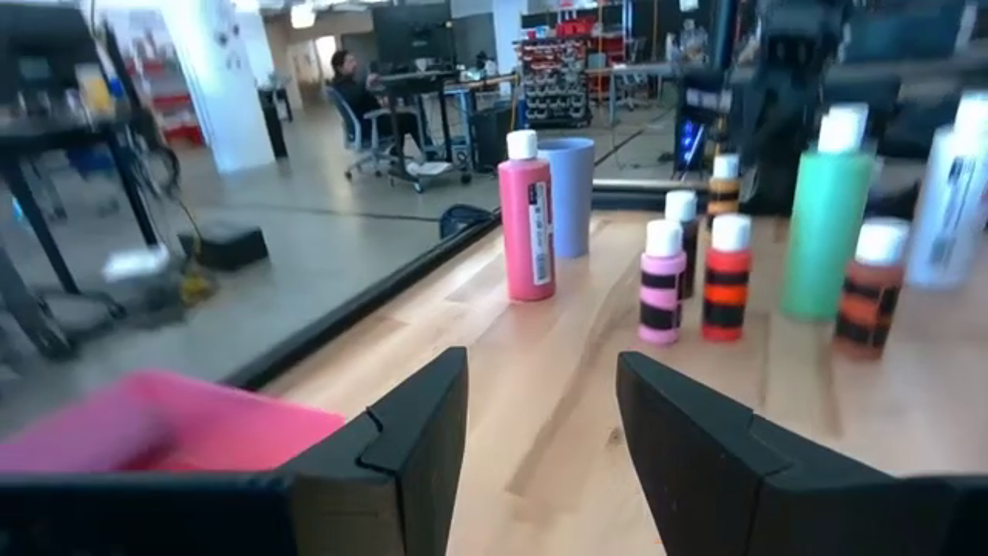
To line the white cap at (732, 224) up vertically with the pink bottle at (522, 170) in the picture, must the white cap at (732, 224) slide to the right?

No.

Always grabbing the leftmost remaining item in view, which of the white cap at (732, 224) or the pink bottle at (522, 170) gets picked second?

The white cap.

